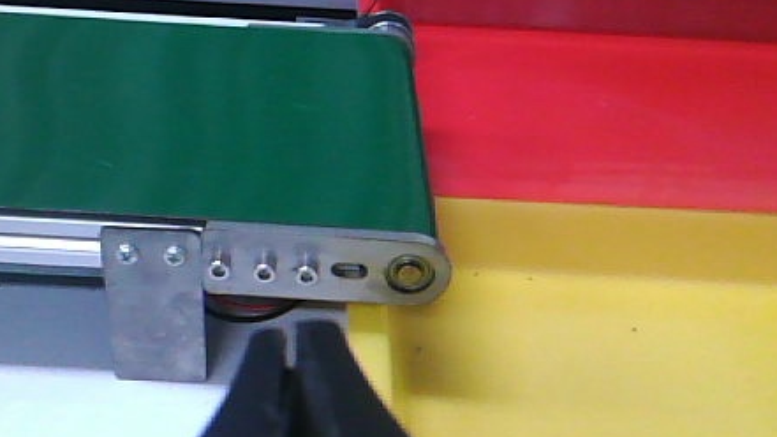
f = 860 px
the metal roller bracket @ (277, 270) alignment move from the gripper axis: left: 0.2 inches; down: 2.5 inches
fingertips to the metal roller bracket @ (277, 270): 6.6 inches
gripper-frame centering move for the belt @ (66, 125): left: 3.4 inches; down: 1.3 inches
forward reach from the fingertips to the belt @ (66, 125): 8.7 inches
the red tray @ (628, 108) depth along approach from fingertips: 14.3 inches
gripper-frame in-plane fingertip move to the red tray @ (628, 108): right: 7.4 inches; down: 2.9 inches
